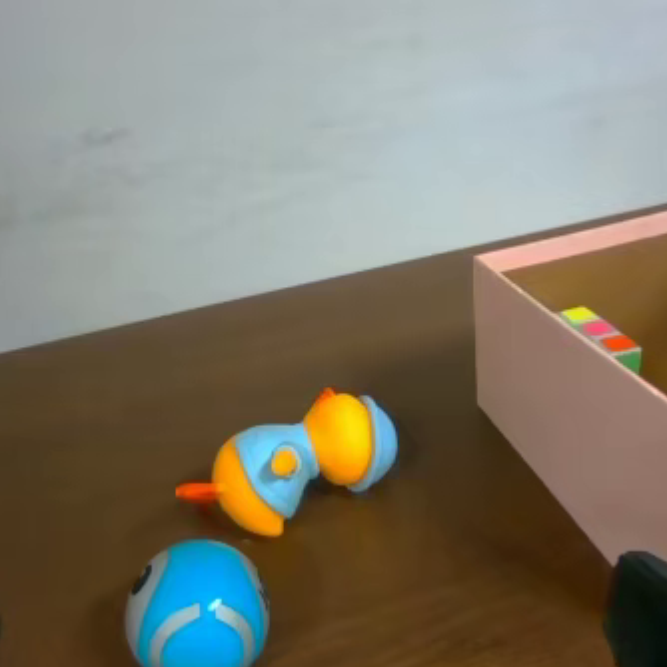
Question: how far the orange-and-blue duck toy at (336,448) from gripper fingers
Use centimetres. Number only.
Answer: 25.2

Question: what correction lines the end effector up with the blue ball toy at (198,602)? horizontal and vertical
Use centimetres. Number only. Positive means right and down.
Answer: [-4.0, +12.1]

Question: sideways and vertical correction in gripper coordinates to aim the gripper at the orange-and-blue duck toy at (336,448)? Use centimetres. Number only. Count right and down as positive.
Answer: [+1.7, +12.2]

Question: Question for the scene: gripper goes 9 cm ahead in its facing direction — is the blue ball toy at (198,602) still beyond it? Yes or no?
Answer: Yes

